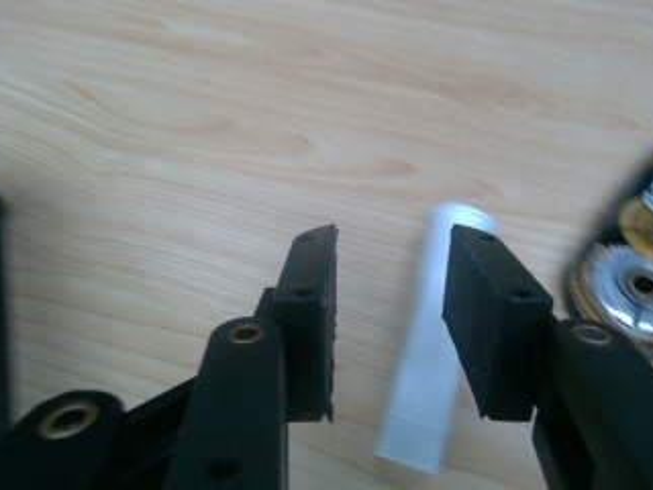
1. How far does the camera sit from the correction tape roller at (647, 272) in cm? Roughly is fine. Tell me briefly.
Approximately 15 centimetres.
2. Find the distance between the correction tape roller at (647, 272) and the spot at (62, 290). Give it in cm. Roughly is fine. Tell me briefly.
Approximately 22 centimetres.
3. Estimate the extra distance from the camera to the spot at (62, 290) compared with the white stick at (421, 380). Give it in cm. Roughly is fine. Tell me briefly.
Close to 3 centimetres.
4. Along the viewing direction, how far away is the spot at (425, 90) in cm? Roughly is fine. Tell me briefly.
Approximately 22 centimetres.
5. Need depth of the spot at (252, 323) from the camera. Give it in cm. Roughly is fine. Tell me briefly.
Around 7 centimetres.
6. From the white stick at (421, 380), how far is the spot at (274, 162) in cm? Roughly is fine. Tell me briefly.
Best guess: 12 centimetres.
